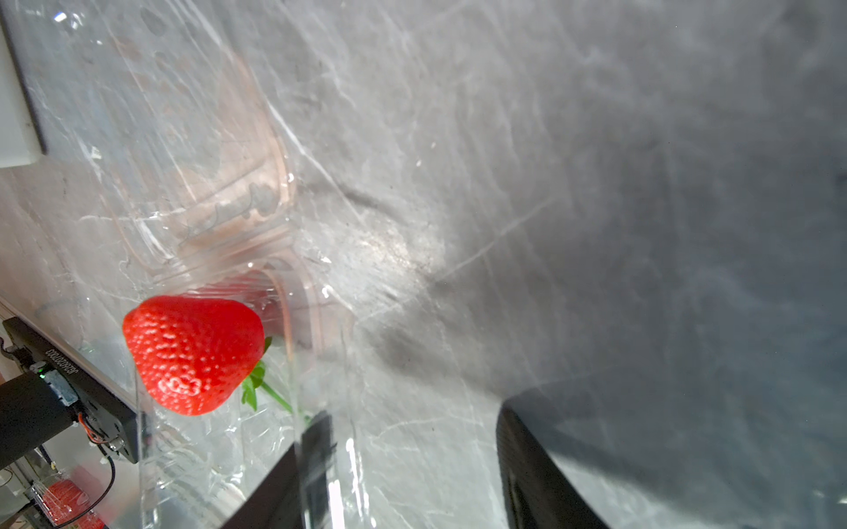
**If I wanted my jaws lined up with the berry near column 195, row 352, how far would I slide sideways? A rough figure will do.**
8 cm to the left

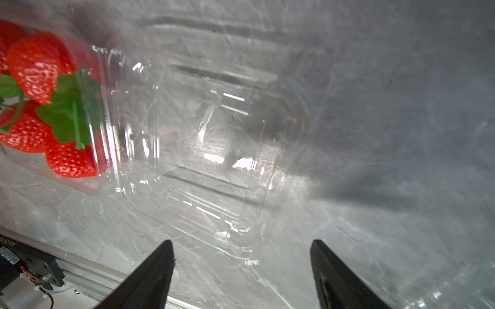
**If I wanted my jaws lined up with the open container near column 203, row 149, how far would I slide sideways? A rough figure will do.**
3 cm to the left

